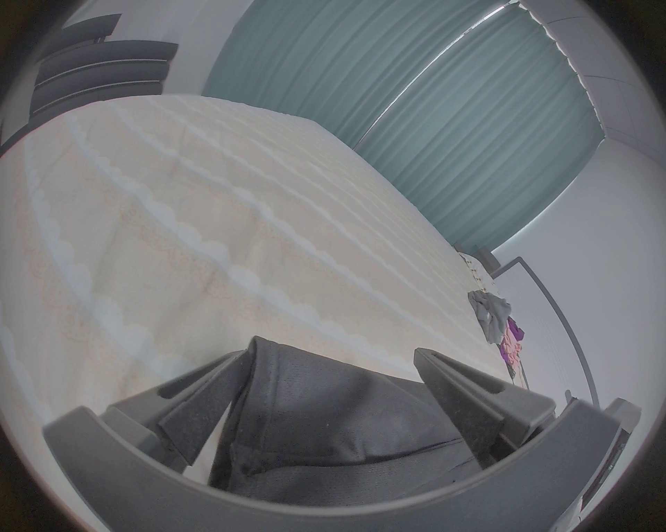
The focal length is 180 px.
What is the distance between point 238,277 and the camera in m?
0.125

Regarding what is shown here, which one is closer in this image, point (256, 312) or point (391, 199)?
point (256, 312)

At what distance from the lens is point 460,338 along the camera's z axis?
1.050 ft

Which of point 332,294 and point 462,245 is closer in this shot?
point 332,294

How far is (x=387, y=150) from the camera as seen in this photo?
1277 mm

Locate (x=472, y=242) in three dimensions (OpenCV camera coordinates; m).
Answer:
(1.480, -0.252, 1.601)

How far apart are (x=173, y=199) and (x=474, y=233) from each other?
215.0cm

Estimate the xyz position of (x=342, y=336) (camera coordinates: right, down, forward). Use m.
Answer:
(0.009, 0.062, 0.153)

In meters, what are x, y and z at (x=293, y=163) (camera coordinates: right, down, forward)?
(-0.073, -0.196, 0.310)

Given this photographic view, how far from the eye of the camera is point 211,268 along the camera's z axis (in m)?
0.114

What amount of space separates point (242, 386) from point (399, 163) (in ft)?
5.439

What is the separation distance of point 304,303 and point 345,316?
0.045 m

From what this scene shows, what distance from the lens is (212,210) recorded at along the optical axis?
139 mm

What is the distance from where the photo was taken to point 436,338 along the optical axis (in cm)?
25.4

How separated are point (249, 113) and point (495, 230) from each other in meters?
2.184

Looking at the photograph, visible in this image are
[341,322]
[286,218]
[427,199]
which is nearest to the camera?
[341,322]

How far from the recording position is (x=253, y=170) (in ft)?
0.710

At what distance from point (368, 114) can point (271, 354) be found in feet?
5.437

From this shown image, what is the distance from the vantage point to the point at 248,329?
109 mm

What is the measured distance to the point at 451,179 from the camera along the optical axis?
127.7 cm

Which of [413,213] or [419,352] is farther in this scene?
[413,213]

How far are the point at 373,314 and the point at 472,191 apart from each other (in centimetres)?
177.4

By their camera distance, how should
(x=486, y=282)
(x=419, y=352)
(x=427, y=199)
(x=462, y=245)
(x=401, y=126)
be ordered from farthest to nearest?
1. (x=462, y=245)
2. (x=427, y=199)
3. (x=401, y=126)
4. (x=486, y=282)
5. (x=419, y=352)
